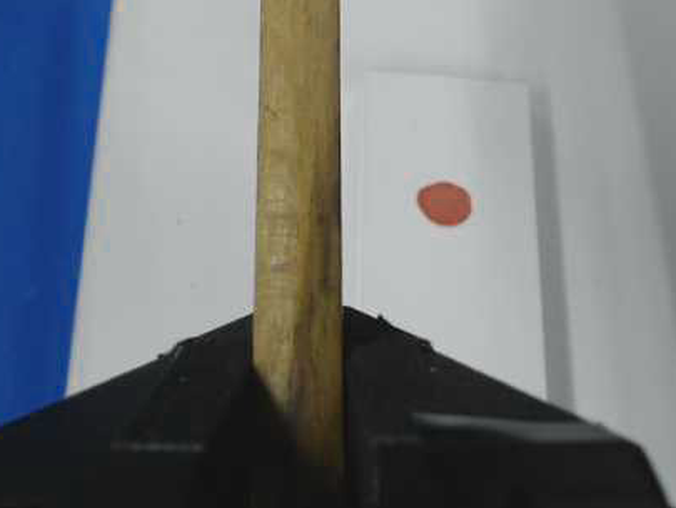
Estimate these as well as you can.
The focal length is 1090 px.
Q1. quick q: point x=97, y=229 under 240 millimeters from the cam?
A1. No

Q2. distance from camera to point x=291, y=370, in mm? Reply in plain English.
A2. In this image, the depth of point x=291, y=370 is roughly 117 millimeters.

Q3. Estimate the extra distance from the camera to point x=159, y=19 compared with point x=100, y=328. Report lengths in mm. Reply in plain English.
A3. Compared with point x=100, y=328, point x=159, y=19 is farther from the lens by 54 millimeters.

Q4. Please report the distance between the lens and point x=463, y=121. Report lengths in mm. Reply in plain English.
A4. Point x=463, y=121 has a depth from the camera of 358 millimeters.

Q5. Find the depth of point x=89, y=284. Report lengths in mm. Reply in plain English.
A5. Looking through the camera, point x=89, y=284 is about 334 millimeters away.

